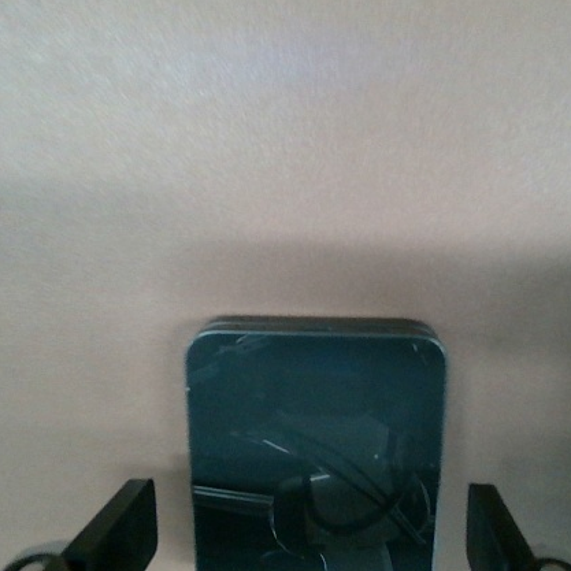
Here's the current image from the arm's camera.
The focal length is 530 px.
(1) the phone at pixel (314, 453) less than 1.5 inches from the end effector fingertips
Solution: yes
